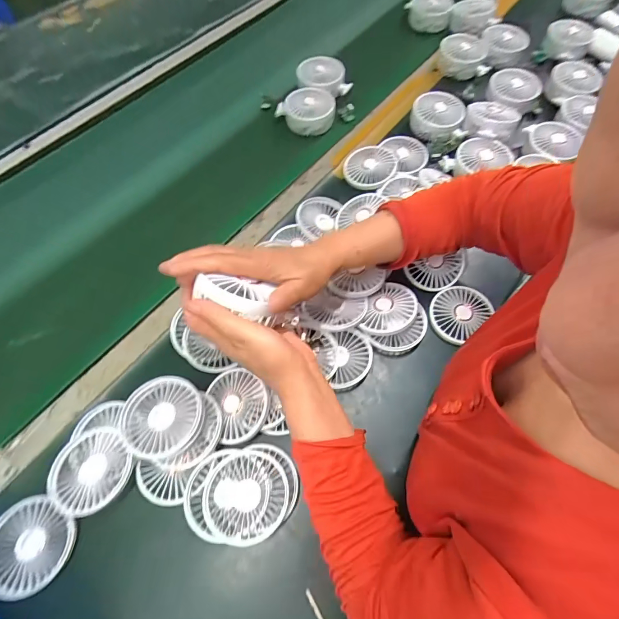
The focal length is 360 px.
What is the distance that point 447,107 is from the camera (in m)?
0.622

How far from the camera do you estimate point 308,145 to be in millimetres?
681

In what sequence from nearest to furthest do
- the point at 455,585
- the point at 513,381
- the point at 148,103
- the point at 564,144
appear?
the point at 455,585
the point at 513,381
the point at 564,144
the point at 148,103

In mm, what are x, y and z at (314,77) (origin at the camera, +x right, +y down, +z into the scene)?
(12, -417, 668)

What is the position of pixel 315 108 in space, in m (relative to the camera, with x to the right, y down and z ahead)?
(0.013, -0.345, 0.636)

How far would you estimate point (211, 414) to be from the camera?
0.426m

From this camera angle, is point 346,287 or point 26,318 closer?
point 346,287

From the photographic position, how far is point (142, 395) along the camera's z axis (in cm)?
42.6

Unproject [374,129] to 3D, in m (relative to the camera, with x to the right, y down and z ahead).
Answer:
(0.126, -0.336, 0.682)

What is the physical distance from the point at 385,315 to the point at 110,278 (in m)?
0.445

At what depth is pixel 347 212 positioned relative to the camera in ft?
1.799

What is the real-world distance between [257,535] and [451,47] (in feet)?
2.875

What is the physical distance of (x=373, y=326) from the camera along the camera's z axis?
0.472m

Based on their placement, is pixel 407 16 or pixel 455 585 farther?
pixel 407 16

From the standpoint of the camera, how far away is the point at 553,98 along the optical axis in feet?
2.146

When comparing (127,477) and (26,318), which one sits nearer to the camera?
(127,477)

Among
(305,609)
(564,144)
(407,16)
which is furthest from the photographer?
(407,16)

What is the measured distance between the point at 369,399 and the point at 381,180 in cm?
35.8

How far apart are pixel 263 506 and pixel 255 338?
0.659 feet

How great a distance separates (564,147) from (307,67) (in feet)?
1.515

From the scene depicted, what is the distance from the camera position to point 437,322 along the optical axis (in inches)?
19.04

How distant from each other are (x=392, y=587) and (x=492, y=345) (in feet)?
0.667

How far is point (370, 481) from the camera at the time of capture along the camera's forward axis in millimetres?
319
